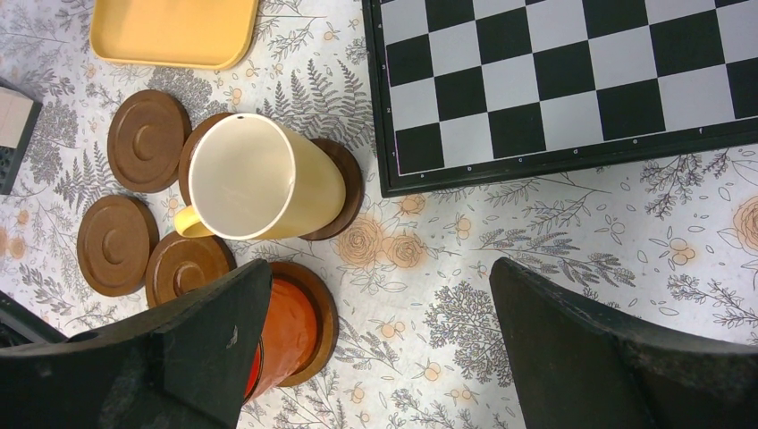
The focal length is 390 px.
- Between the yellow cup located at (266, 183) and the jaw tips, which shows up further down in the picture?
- the jaw tips
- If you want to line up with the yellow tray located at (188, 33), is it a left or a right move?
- left
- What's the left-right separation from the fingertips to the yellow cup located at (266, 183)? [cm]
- left by 8.5 cm
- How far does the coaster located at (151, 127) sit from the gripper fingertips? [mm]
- 375 mm
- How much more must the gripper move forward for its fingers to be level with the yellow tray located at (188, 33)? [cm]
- 32.4 cm
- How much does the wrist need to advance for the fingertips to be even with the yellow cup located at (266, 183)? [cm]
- 12.1 cm
